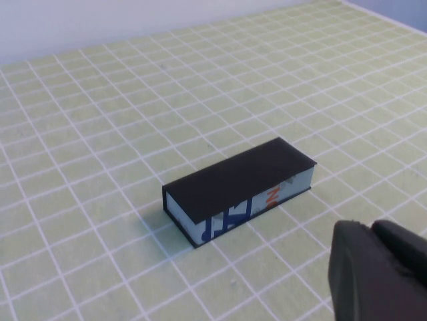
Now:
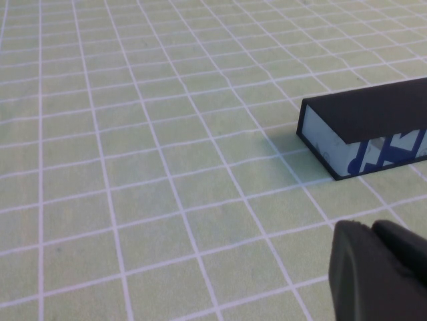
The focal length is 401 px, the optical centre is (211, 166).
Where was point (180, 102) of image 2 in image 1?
[62, 195]
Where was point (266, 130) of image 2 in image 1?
[139, 210]
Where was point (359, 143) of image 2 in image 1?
[204, 221]
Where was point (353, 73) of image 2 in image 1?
[205, 140]
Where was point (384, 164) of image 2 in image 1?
[228, 227]
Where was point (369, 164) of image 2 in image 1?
[216, 230]
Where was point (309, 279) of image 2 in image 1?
out of view
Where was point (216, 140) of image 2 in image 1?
[98, 229]
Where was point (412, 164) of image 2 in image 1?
[249, 221]
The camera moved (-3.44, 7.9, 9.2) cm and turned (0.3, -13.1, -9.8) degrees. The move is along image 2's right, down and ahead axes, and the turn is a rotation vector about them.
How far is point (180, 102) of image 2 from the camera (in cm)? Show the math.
In image 1: (62, 195)
Lens distortion: small
With the camera's turn undone = (62, 195) rotated by (-0.3, 13.1, 9.8) degrees = (157, 179)
Shift in y = 179 − 102 = 77 px
Pixels from centre = 179 − 166 = 13 px
Depth = (focal length × move down − pixels from centre × move ahead) ÷ shift = (401 × 7.9 − 13 × 9.2) ÷ 77 = (3167.9 − 119.6) ÷ 77 = 3048.3 ÷ 77 = 39.6 cm
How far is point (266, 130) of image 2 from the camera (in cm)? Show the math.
In image 1: (139, 210)
Lens distortion: small
With the camera's turn undone = (139, 210) rotated by (-0.3, 13.1, 9.8) degrees = (225, 206)
Shift in y = 206 − 130 = 76 px
Pixels from centre = 206 − 166 = 40 px
Depth = (focal length × move down − pixels from centre × move ahead) ÷ shift = (401 × 7.9 − 40 × 9.2) ÷ 76 = (3167.9 − 368) ÷ 76 = 2799.9 ÷ 76 = 36.8 cm
